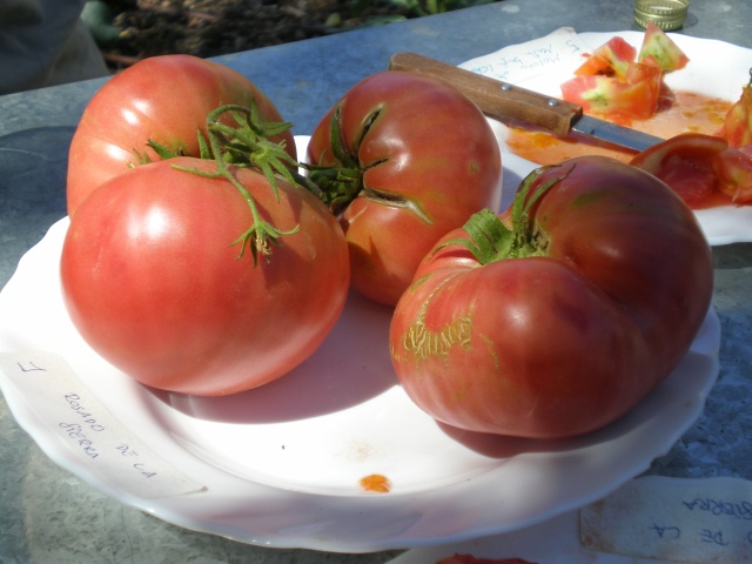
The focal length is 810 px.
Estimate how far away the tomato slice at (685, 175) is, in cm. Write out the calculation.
Edge pixels: (630, 164), (715, 164)
Physical size ~ 3.8 cm
Apparent size = 715 - 630 = 85 px
Distance from the camera = focal length * physical size / apparent size = 810 * 3.8 / 85 = 36.2 cm
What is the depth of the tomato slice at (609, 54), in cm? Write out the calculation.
Edge pixels: (575, 73), (635, 49)
Physical size ~ 3.8 cm
Apparent size = sqrt((635 - 575)**2 + (73 - 49)**2) = 65 px
Distance from the camera = focal length * physical size / apparent size = 810 * 3.8 / 65 = 47.4 cm
